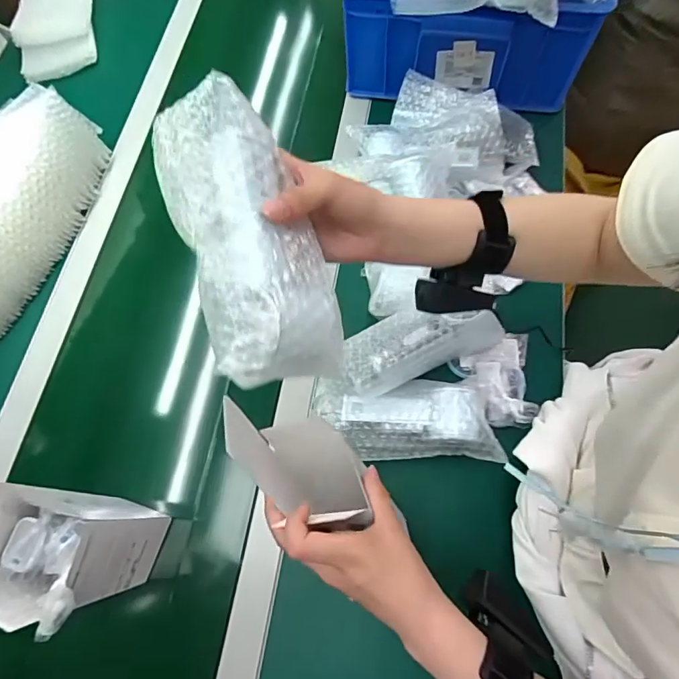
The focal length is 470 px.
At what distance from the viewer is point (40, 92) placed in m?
0.599

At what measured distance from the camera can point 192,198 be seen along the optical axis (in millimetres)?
276

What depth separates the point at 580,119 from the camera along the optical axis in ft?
4.334

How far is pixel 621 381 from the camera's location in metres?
0.431

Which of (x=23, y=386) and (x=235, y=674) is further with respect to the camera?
(x=23, y=386)

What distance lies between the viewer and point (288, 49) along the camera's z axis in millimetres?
1554

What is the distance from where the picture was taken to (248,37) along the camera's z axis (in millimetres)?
1512

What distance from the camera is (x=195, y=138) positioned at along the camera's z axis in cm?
28.0

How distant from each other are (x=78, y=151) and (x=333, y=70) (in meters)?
1.298

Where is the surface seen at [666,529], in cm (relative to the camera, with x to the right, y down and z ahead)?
(16.3, 9.5, 23.2)

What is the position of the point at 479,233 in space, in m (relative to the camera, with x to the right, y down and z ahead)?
(0.107, -0.081, 0.357)

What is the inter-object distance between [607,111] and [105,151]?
130.6 centimetres

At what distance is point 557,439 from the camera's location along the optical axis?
448 mm

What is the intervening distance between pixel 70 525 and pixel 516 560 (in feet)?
1.296

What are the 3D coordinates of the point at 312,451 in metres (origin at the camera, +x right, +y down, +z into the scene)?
(-0.024, 0.099, 0.410)

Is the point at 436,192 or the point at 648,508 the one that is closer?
the point at 648,508

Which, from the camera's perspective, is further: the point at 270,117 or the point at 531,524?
the point at 270,117

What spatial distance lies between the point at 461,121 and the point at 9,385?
2.261 ft

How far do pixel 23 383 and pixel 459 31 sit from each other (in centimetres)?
73.6

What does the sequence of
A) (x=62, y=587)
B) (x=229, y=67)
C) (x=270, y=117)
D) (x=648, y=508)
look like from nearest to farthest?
(x=648, y=508) → (x=62, y=587) → (x=229, y=67) → (x=270, y=117)

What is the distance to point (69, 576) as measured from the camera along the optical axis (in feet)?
1.242

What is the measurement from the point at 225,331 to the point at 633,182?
27.7 centimetres

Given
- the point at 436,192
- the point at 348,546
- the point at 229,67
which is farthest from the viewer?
the point at 229,67
